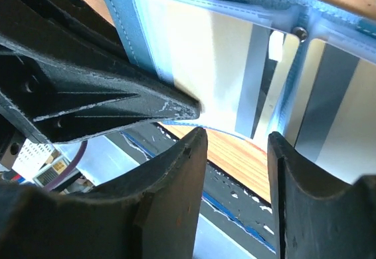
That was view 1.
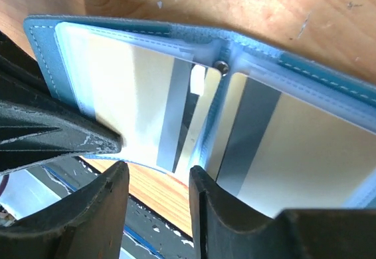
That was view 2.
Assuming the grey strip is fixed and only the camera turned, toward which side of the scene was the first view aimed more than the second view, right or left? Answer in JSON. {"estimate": "left"}
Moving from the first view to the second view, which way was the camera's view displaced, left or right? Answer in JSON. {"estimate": "right"}
